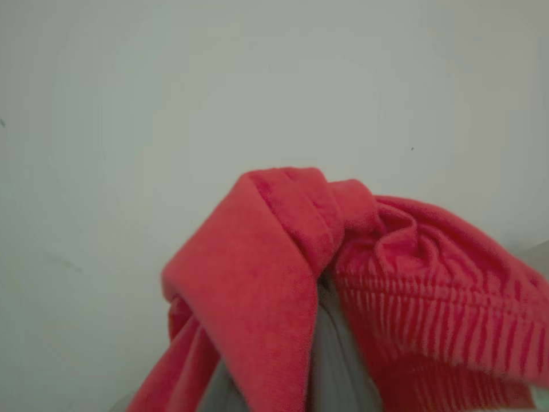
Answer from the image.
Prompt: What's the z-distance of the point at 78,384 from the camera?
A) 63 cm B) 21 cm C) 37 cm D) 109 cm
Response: C) 37 cm

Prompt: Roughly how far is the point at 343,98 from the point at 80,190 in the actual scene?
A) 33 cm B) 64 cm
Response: A) 33 cm

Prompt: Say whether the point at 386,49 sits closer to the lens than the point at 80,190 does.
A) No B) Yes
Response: A) No

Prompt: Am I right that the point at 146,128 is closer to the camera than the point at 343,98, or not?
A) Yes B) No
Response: A) Yes

